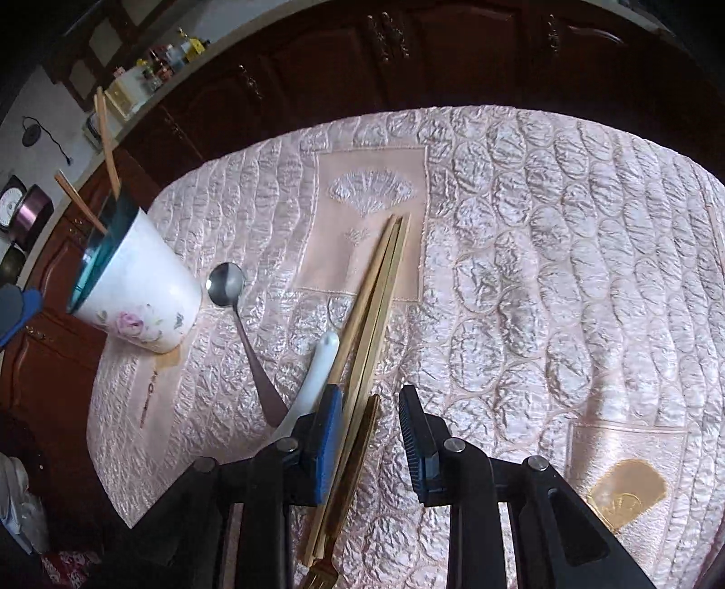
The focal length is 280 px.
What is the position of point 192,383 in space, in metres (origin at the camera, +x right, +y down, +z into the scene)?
(-0.150, 0.054, 0.200)

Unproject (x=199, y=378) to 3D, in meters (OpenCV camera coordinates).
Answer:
(-0.141, 0.050, 0.199)

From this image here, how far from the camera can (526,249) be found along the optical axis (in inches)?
6.40

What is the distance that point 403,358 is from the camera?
15.9 centimetres

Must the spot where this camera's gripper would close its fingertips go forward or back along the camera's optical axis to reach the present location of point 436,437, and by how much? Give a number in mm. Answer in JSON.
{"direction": "back", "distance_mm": 43}

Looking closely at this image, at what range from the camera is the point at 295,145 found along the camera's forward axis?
229 mm

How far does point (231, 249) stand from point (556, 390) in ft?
0.98

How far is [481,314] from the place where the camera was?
0.514 ft

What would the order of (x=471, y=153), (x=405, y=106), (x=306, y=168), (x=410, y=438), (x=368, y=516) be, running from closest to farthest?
(x=410, y=438)
(x=368, y=516)
(x=471, y=153)
(x=306, y=168)
(x=405, y=106)

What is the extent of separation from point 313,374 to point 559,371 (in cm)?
14.7

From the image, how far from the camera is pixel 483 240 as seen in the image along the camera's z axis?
0.573ft

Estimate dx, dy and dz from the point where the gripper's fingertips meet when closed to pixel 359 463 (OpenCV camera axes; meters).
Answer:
(-0.005, 0.042, 0.009)

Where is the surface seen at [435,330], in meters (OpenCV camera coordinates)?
(0.040, 0.007, 0.161)

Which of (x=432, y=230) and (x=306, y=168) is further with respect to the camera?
(x=306, y=168)

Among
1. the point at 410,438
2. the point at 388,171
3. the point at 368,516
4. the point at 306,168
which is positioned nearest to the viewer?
the point at 410,438

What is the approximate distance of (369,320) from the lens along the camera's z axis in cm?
17.4

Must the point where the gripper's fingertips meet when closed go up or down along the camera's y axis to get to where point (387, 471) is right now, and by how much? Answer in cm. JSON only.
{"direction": "down", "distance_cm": 4.5}

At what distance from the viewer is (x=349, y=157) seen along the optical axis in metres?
0.21

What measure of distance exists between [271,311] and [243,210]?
0.14 metres

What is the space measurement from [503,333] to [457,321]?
29mm

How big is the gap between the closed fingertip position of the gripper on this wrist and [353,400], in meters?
0.03

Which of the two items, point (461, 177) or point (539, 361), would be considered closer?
point (539, 361)

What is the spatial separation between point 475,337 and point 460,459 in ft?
0.30

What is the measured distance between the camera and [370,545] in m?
0.11

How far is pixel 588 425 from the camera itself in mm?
106

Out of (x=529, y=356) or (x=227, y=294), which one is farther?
(x=227, y=294)

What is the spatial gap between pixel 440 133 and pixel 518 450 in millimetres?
227
